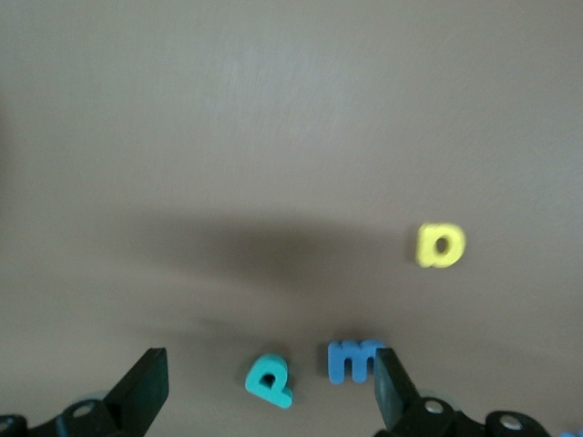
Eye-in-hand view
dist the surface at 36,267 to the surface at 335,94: 7.7 inches
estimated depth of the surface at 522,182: 8.1 inches
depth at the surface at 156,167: 7.7 inches
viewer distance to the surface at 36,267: 7.9 inches
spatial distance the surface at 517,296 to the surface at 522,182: 2.7 inches
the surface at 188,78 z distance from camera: 7.5 inches
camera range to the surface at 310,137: 7.8 inches
